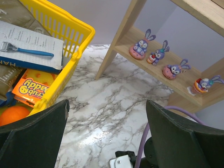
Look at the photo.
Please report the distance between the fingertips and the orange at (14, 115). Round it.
35cm
